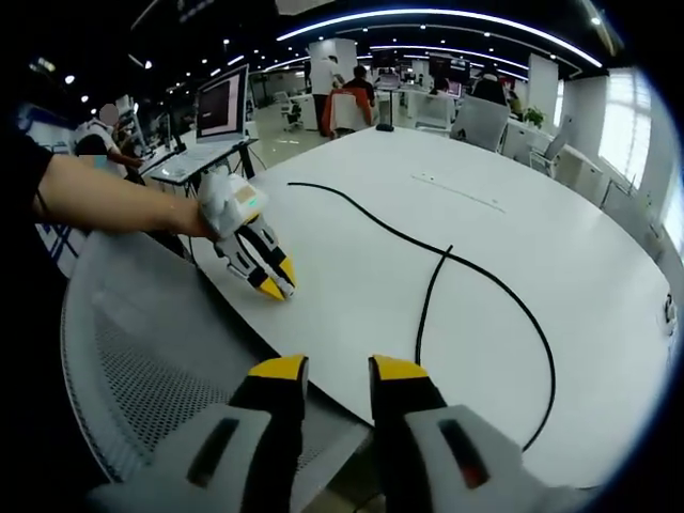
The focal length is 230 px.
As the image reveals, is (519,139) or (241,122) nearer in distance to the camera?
(241,122)

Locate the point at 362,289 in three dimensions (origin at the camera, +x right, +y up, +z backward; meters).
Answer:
(0.031, -0.046, -0.351)

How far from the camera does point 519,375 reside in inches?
8.44

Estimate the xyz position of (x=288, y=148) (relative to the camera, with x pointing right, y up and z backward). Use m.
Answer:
(-0.946, 1.937, -3.497)

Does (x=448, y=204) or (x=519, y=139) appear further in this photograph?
(x=519, y=139)

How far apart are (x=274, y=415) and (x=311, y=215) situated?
473 mm

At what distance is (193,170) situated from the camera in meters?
0.451

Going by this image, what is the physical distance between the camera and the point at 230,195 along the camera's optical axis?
0.221 meters

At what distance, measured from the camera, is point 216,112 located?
0.566 m

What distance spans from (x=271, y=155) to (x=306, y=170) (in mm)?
3094

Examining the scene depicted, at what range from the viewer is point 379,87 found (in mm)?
2947

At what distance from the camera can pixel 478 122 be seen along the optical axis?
110.7cm

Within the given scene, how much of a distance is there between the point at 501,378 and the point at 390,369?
262 millimetres

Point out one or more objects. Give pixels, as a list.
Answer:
- cable [428, 299]

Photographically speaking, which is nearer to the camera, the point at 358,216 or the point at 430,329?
the point at 430,329

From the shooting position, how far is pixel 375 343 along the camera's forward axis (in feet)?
0.936

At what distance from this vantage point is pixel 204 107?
0.585m

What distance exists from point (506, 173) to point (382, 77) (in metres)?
3.519
